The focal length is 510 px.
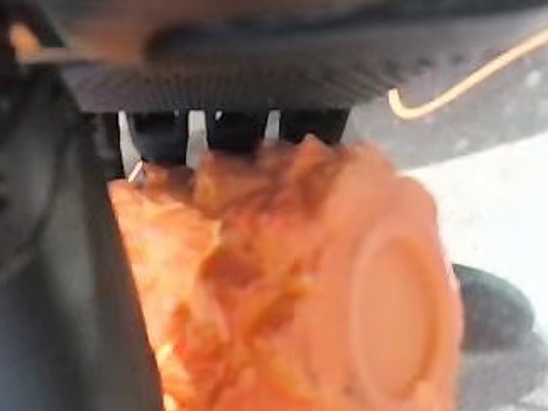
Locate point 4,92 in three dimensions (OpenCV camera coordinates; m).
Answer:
(-0.027, -0.011, 0.048)

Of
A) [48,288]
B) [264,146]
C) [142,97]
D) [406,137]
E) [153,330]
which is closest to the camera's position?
[48,288]

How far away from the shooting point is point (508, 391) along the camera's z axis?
0.157m

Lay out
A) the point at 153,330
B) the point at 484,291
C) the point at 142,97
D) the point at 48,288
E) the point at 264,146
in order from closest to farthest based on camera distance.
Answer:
the point at 48,288, the point at 142,97, the point at 153,330, the point at 264,146, the point at 484,291

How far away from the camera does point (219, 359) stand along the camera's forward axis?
0.096m

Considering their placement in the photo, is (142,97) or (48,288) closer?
(48,288)

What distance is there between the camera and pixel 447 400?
0.378ft

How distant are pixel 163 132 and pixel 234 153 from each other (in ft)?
0.066

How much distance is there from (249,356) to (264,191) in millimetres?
34

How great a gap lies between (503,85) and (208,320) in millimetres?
167

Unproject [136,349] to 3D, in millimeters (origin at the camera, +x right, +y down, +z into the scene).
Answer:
(-19, 20, 66)

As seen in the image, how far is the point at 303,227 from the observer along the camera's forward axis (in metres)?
0.100

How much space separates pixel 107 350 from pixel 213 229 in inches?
1.82

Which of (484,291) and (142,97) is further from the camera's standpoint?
(484,291)

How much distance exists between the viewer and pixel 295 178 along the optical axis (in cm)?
10.8

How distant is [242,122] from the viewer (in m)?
0.121

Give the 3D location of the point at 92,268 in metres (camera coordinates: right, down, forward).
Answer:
(-0.021, 0.007, 0.057)

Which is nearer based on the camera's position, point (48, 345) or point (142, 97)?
point (48, 345)

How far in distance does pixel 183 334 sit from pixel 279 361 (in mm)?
20

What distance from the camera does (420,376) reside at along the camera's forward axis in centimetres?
10.9

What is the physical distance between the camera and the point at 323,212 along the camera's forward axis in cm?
10.2

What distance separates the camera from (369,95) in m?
0.089

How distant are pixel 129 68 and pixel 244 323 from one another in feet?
0.175
